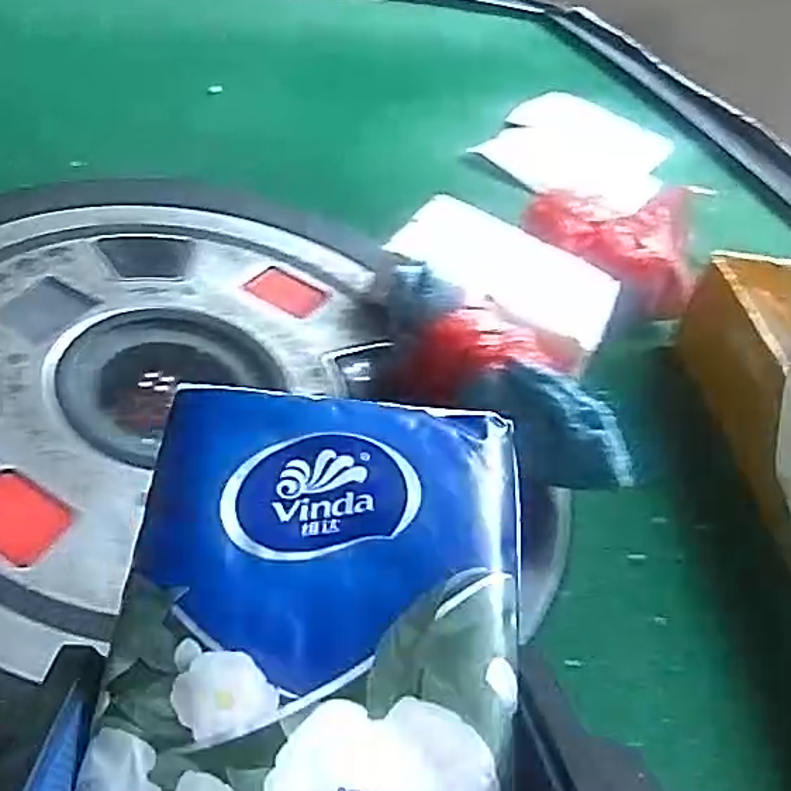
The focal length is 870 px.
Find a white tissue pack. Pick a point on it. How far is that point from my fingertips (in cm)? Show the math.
Where the fingertips would meet: pixel (300, 671), depth ~ 13.1 cm
White tissue pack: pixel (297, 753), depth ~ 10.1 cm
Ahead = object depth - fingertip depth = 10.1 - 13.1 = -3.0 cm
Right of the fingertips ~ 0.0 cm
Down from the fingertips ~ 0.3 cm
Distance = sqrt(ahead**2 + right**2 + down**2) = sqrt((-3.0)**2 + 0.0**2 + 0.3**2) = 3.0 cm
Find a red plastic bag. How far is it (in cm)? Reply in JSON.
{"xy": [634, 245], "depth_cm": 29.3}
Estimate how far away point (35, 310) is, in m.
0.245
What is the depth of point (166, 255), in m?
0.277
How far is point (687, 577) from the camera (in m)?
0.225
